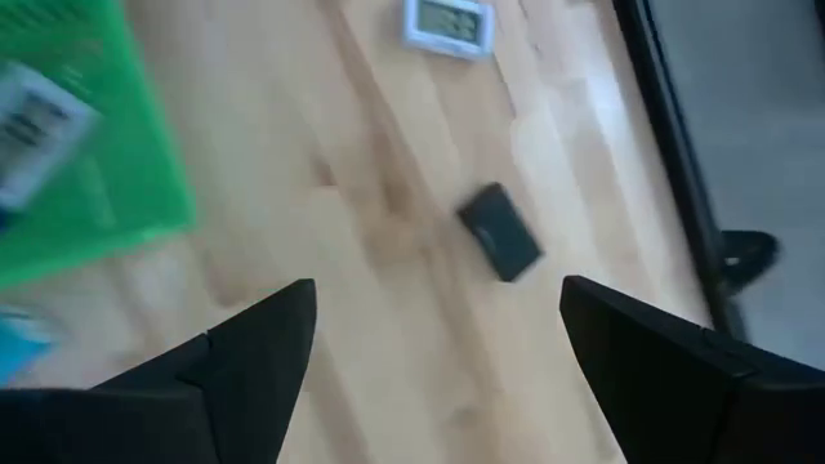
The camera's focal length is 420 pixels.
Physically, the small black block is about 61 mm in length.
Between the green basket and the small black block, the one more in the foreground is the green basket.
